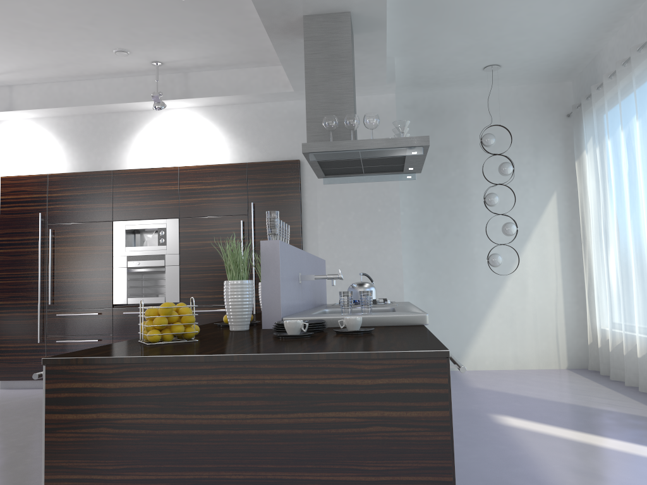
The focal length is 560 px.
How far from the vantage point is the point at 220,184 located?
6365mm

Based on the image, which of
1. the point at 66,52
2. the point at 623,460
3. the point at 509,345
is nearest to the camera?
the point at 623,460

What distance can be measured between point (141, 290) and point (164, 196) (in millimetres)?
1111

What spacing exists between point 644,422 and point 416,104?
4476 mm

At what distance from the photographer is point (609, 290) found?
577cm

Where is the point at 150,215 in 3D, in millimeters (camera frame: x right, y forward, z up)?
(-1983, 6428, 308)

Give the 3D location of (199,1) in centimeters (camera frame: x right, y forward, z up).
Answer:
(-105, 474, 204)

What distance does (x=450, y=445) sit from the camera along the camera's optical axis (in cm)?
163

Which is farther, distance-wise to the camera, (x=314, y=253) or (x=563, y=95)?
(x=563, y=95)

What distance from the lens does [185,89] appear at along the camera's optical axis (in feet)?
20.5

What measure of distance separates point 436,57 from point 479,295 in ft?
9.38

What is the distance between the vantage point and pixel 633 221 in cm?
518

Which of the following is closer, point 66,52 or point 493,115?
point 66,52

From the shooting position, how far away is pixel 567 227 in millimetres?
6806

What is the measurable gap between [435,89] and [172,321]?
572cm

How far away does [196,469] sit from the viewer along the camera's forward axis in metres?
1.71

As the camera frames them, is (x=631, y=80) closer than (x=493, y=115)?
Yes

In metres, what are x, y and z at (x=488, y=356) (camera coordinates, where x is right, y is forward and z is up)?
(1.99, 6.79, -1.38)

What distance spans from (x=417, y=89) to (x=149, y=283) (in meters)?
4.01

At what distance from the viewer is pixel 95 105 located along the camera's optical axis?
6.35m

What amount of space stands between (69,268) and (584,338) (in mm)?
6108

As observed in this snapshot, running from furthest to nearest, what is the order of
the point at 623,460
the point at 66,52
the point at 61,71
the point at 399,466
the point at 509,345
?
the point at 509,345 → the point at 61,71 → the point at 66,52 → the point at 623,460 → the point at 399,466

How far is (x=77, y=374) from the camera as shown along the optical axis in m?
1.77
